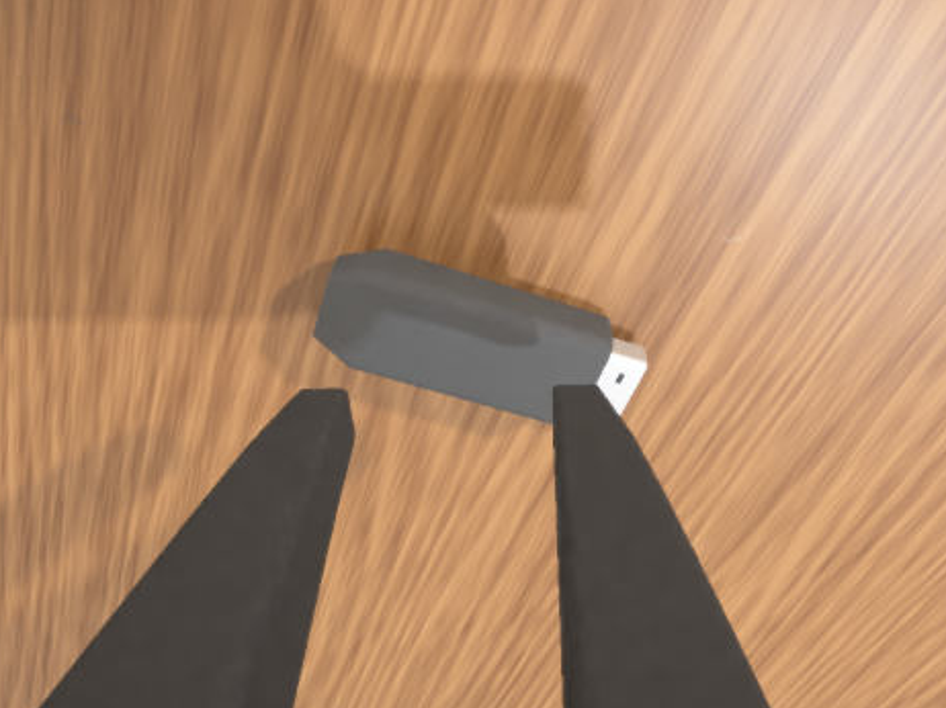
Lining my fingers up with the spot at pixel <58, 494> takes a sideways move of 2.8 inches to the left.
The straight-line distance between the gripper tips and the plug is 0.5 inches.
